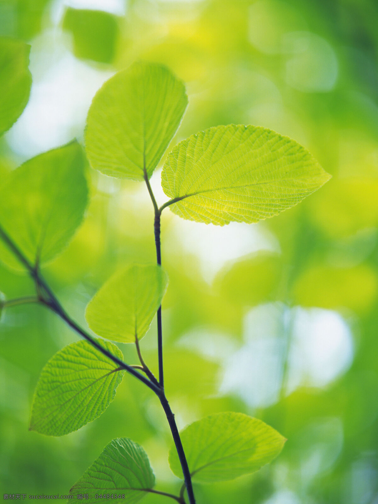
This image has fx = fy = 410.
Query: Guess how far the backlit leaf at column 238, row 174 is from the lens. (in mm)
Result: 171mm, roughly.
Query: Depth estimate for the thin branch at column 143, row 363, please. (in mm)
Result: Looks like 172mm.
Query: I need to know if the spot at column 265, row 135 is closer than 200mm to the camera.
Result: Yep.
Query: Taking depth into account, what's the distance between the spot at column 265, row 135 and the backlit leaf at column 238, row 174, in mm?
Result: That's roughly 19mm.
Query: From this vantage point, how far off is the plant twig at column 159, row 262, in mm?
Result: The camera is 167mm from the plant twig at column 159, row 262.
